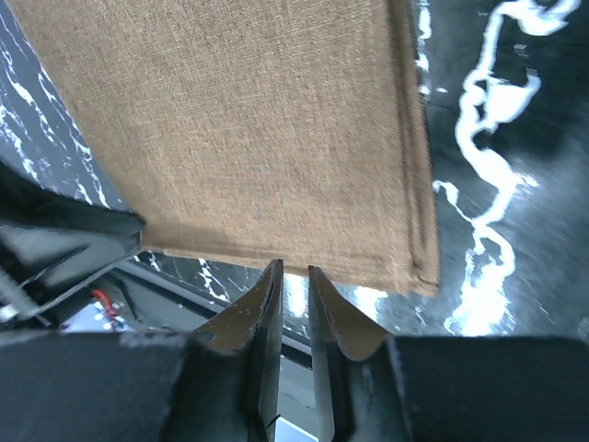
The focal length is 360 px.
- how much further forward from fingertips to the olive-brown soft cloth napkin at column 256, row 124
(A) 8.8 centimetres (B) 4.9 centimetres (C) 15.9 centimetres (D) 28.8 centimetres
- A
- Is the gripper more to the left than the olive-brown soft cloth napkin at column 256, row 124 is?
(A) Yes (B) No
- B
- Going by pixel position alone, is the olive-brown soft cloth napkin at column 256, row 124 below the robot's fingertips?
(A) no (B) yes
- A
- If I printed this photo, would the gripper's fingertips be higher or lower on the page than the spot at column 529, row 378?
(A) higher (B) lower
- A
